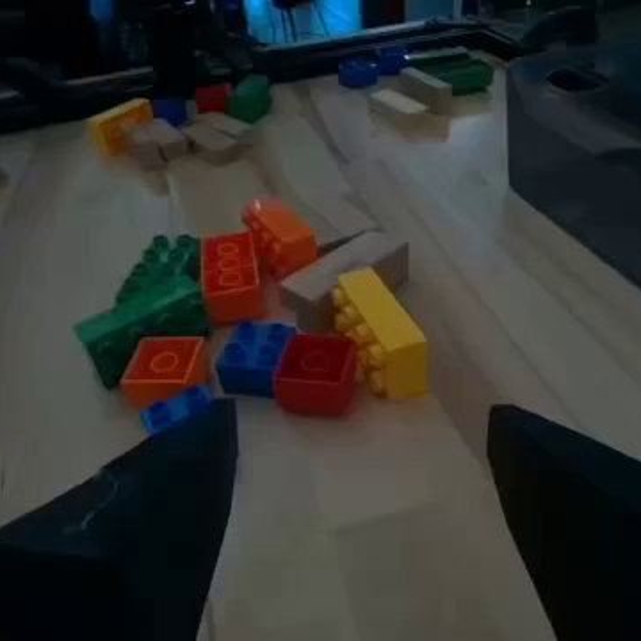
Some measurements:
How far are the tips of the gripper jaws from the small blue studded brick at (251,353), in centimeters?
~17.2 centimeters.
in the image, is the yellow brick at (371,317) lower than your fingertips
No.
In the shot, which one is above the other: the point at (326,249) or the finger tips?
The point at (326,249).
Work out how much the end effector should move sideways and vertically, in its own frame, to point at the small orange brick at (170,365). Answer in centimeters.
8.0 centimeters to the left; 5.9 centimeters down.
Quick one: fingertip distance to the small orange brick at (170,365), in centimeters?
~18.3 centimeters.
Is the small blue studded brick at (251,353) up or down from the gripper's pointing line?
Down.
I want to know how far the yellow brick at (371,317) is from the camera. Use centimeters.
~27.0 centimeters.
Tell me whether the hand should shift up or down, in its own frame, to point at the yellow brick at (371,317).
Down.
